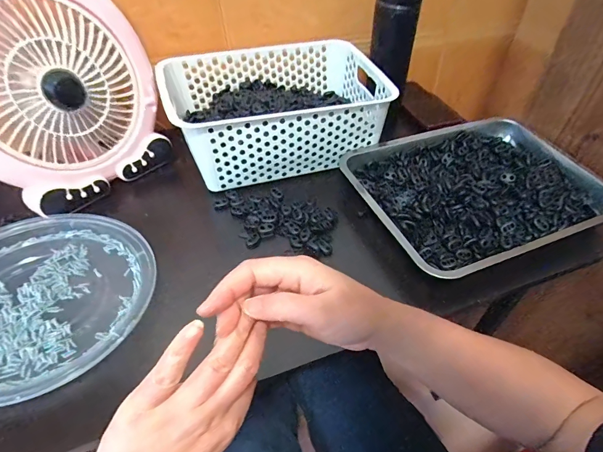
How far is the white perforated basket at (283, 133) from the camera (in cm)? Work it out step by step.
Opposite edges: (173, 125), (391, 80)
True span: about 34.3 cm
Apparent span = sqrt((391 - 173)^2 + (125 - 80)^2) = 223 px
Focal length: about 360 px
Depth = focal length * true span / apparent span = 360 * 34.3 / 223 = 55.4 cm
